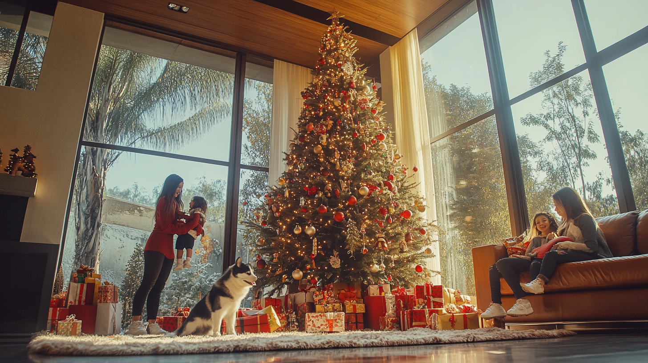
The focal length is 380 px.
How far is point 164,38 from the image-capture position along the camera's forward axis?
5.27 metres

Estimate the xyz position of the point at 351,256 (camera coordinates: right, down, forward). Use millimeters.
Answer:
(256, 691, 3461)

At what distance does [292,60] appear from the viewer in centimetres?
593

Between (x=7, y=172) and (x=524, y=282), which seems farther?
(x=7, y=172)

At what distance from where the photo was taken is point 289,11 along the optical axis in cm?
489

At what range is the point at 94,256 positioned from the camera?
13.9 feet

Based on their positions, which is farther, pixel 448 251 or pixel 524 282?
pixel 448 251

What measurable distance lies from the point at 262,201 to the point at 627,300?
13.3 ft

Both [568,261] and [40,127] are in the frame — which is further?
[40,127]

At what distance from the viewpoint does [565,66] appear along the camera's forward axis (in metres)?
3.67

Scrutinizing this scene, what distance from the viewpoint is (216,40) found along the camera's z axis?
548cm

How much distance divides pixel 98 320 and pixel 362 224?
2435mm

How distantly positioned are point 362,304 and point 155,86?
388 cm

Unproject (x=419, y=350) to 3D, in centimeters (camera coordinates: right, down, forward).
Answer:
(37, 65, 143)

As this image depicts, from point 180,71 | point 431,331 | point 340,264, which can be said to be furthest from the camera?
point 180,71

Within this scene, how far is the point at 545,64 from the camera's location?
384 cm

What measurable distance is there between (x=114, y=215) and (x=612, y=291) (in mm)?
4742

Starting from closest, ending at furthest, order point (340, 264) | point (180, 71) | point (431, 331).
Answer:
point (431, 331), point (340, 264), point (180, 71)

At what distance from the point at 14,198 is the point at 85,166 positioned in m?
0.75

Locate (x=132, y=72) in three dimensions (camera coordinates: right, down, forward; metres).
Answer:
(-2.51, -1.43, 4.91)

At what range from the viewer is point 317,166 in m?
3.93

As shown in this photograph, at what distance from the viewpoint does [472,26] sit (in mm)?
4652

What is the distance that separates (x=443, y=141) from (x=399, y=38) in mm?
1766
